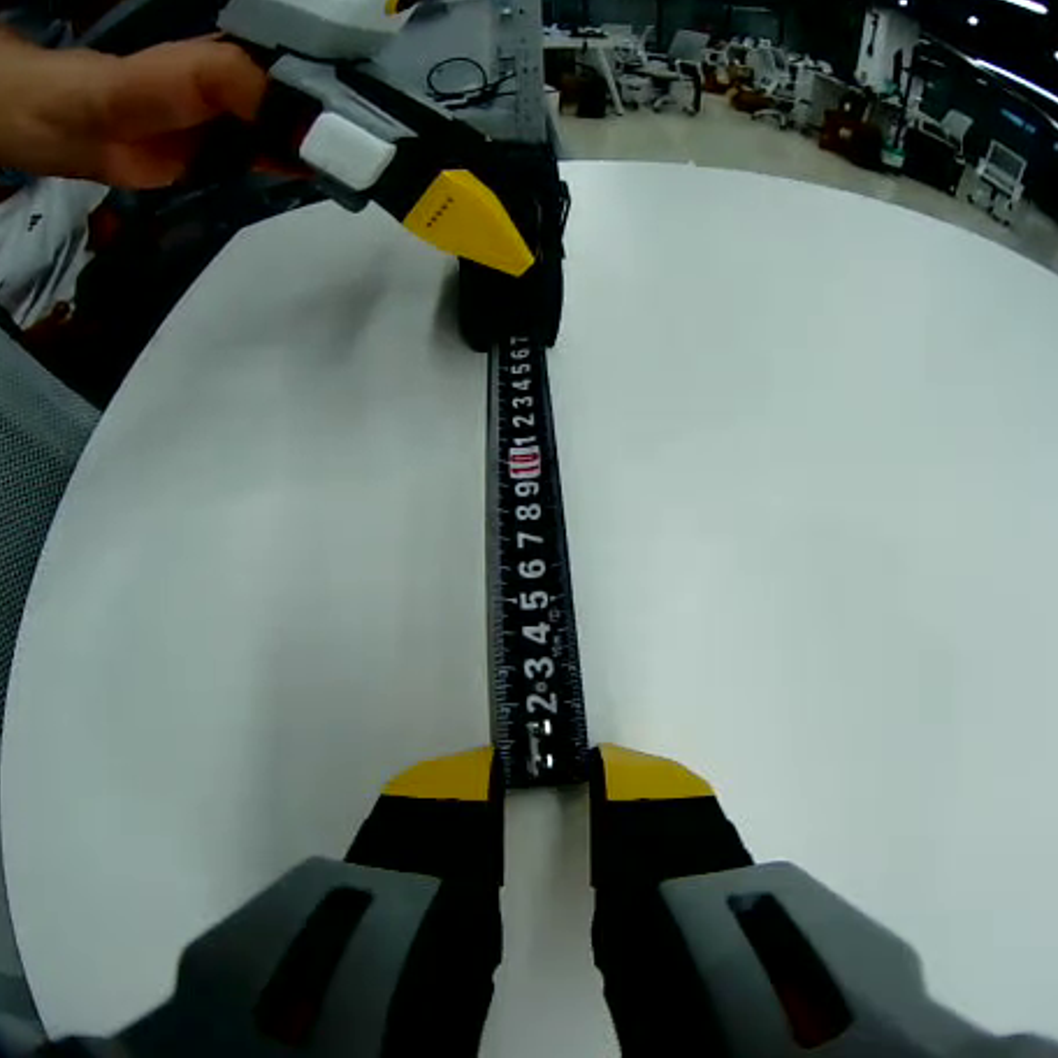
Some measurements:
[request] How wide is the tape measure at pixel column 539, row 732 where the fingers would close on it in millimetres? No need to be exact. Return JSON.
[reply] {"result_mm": 22}
